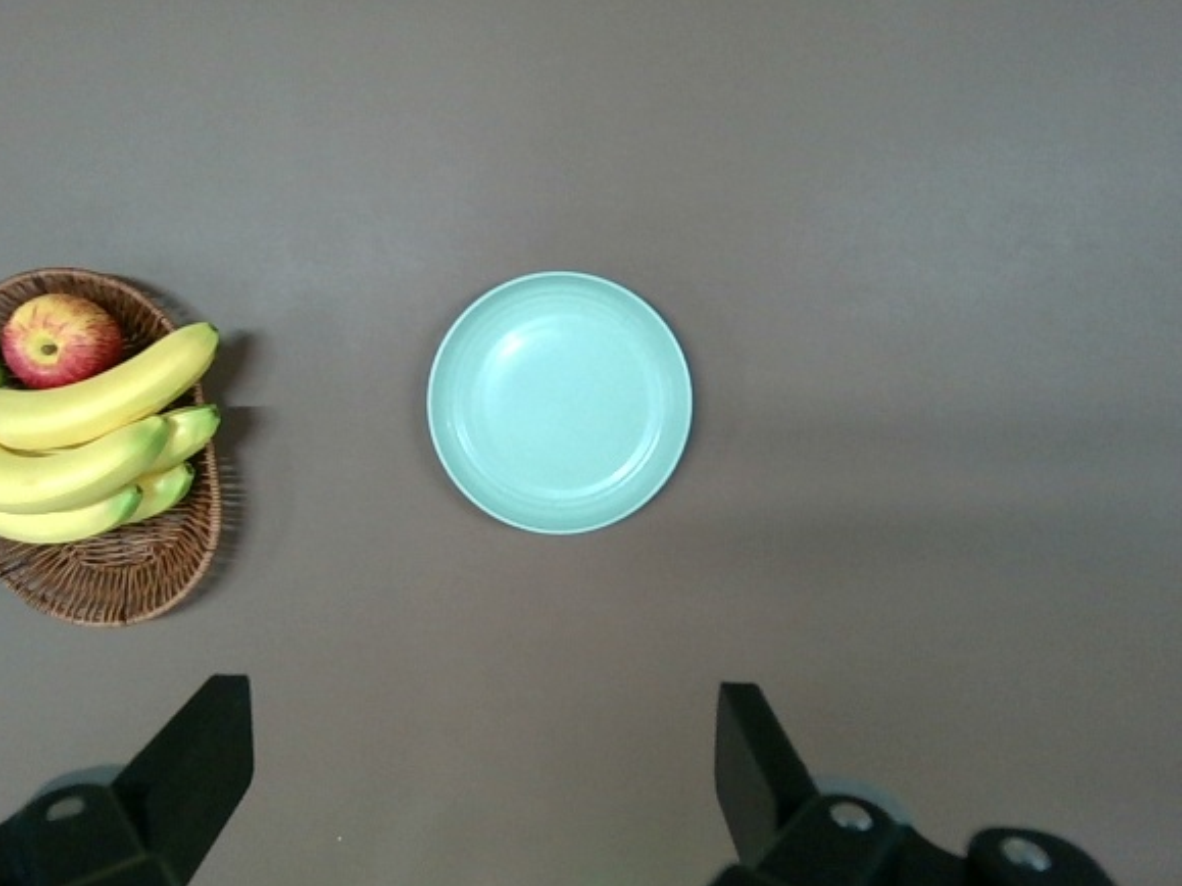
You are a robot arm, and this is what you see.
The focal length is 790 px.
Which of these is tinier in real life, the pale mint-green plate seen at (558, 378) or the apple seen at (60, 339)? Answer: The apple
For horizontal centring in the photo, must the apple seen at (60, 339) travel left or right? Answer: Right
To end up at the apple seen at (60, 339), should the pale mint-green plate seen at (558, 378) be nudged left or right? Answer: Left
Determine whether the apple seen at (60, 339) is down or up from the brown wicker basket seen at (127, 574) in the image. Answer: Up
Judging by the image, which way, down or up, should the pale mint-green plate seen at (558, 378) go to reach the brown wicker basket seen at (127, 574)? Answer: Down
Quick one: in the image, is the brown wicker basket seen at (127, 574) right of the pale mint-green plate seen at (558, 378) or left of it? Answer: Left
